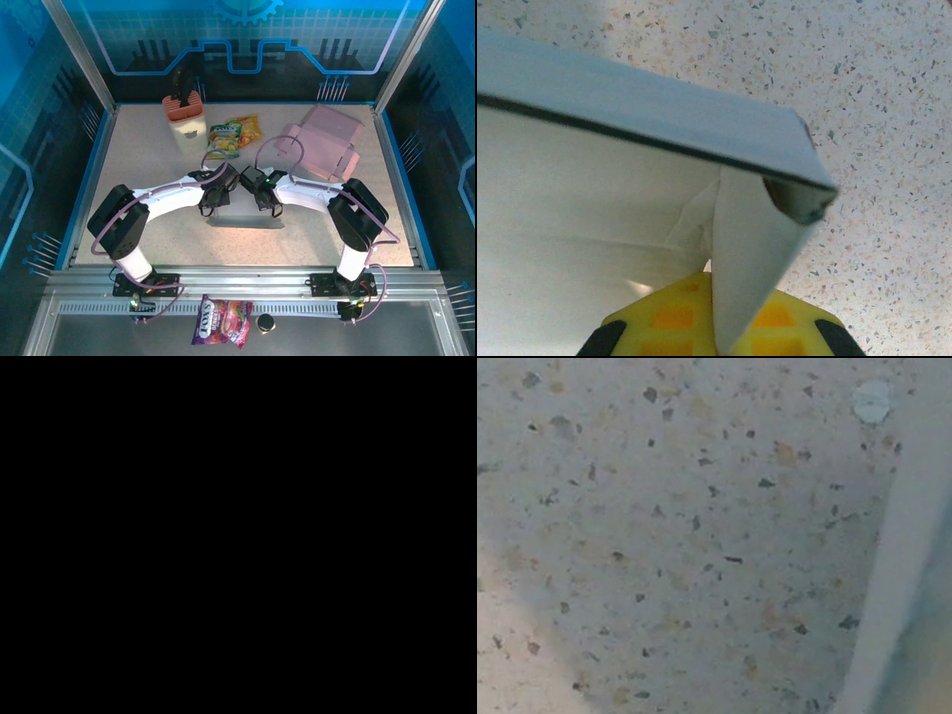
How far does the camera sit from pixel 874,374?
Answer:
Somewhere near 122 millimetres.
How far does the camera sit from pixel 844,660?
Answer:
Somewhere near 124 millimetres.
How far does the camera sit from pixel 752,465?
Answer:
Somewhere near 125 millimetres.
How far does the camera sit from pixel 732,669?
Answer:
Somewhere near 126 millimetres.
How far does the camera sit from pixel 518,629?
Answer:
Somewhere near 131 millimetres.
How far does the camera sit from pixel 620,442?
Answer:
Somewhere near 128 millimetres.
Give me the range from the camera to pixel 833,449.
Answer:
Depth: 123 millimetres.
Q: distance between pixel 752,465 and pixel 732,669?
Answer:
~38 millimetres
